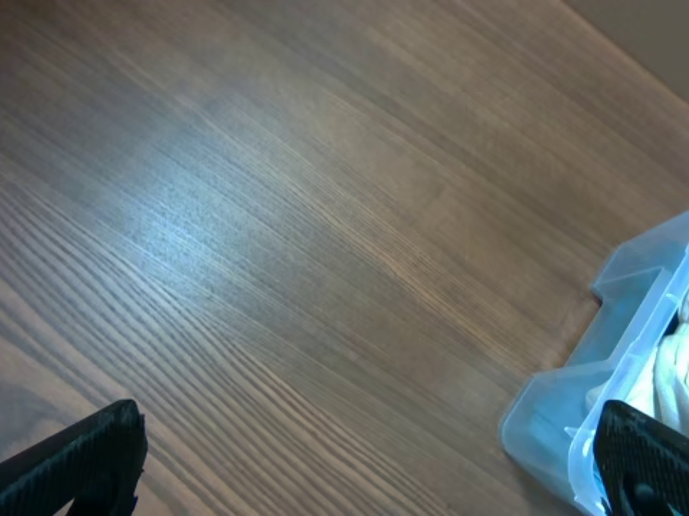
**How far from the camera would you say the spot at pixel x=237, y=419 is? Give it in cm.**
35.5 cm

**Along the viewing direction, how far away is the spot at pixel x=640, y=430? Give it in cm.**
7.7 cm

**The spot at pixel x=73, y=141 — depth? Give it in cm.**
38.7 cm

**What depth does the camera see the spot at pixel x=514, y=48 at? Give it in cm.**
48.3 cm

**Compute the depth of the spot at pixel x=619, y=106 in camera coordinates. Give it in cm.**
48.6 cm

**Would you say the spot at pixel x=559, y=485 or the spot at pixel x=560, y=98 is farther from the camera?**
The spot at pixel x=560, y=98

